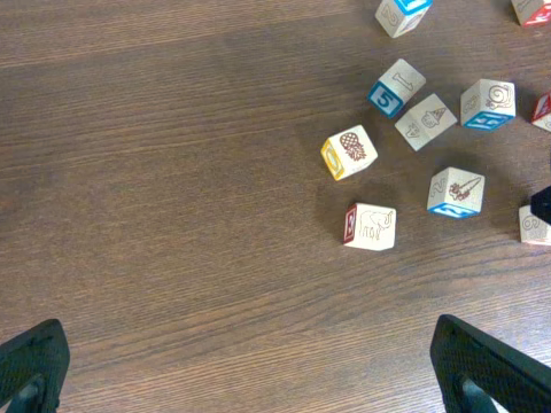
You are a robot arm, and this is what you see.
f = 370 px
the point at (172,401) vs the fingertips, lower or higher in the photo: Lower.
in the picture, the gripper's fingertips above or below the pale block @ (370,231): Below.
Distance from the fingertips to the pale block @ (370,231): 8 inches.
